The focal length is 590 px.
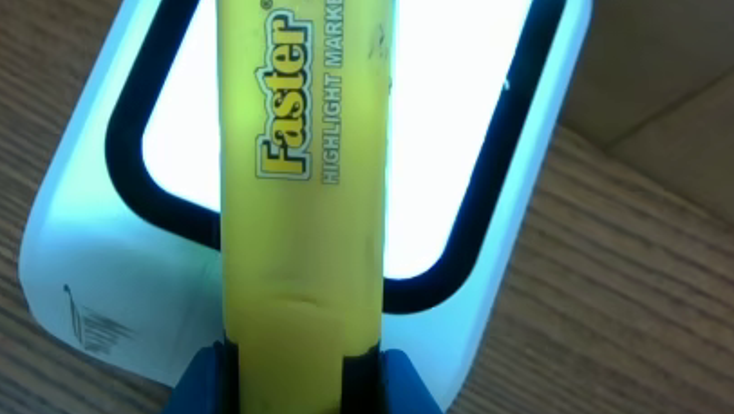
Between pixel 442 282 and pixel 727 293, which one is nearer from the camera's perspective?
pixel 442 282

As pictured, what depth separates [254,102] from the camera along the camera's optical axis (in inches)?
3.08

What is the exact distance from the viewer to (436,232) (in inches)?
4.98

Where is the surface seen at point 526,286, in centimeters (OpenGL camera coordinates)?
(5.1, -2.5, -19.6)

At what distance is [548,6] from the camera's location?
0.132 meters

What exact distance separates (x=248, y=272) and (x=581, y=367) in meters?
0.143

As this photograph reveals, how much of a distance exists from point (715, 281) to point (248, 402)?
191 mm

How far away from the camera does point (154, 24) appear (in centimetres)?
12.2

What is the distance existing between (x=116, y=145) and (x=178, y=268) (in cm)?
2.9

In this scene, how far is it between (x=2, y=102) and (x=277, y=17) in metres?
0.131

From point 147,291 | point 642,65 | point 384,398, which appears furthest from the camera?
point 642,65

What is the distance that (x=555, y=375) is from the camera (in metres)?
0.189

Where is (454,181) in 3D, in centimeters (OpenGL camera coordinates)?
(1.9, 0.6, -12.9)

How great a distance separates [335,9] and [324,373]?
51 mm

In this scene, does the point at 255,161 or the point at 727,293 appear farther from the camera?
the point at 727,293

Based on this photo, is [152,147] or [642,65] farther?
[642,65]

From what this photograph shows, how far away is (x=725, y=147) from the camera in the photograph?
193 mm

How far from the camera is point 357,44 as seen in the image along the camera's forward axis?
76 millimetres

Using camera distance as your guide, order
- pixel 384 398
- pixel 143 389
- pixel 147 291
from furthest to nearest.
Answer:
1. pixel 143 389
2. pixel 147 291
3. pixel 384 398

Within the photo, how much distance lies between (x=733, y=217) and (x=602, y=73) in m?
0.076

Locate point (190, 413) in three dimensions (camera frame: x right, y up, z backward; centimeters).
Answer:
(-2.1, -2.5, -7.1)

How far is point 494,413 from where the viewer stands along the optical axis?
0.180 metres

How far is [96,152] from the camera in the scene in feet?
0.382
